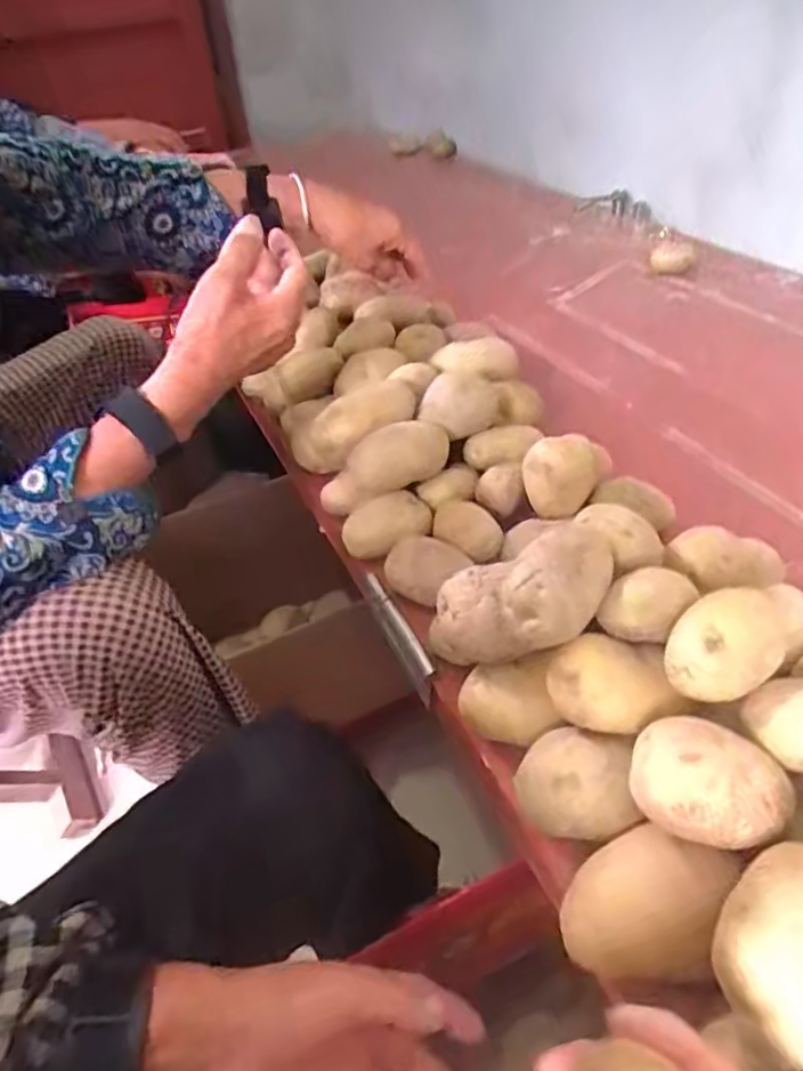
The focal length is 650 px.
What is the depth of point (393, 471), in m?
0.52
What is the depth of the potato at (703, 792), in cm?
29.3
